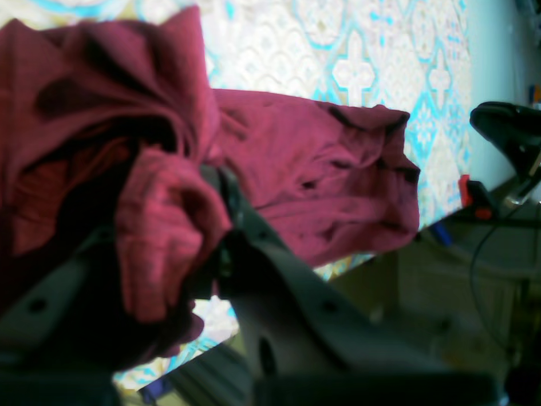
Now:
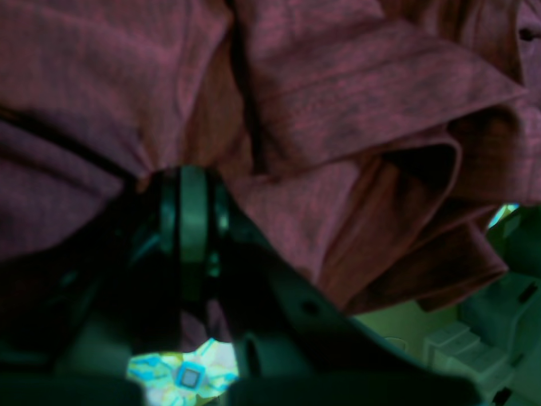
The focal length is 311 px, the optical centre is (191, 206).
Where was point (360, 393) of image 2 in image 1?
on the gripper
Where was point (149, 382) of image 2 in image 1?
hidden
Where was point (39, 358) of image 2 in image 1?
on the gripper
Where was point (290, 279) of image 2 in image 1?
on the gripper
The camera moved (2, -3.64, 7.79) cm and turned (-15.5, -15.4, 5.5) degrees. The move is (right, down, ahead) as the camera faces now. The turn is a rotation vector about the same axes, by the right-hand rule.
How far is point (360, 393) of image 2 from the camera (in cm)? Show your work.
Match in image 1: it moves with the camera, so can't triangulate
Estimated depth ≈ 4.1 cm
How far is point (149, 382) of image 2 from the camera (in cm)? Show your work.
Match in image 1: hidden, so can't triangulate
Estimated depth ≈ 14.6 cm
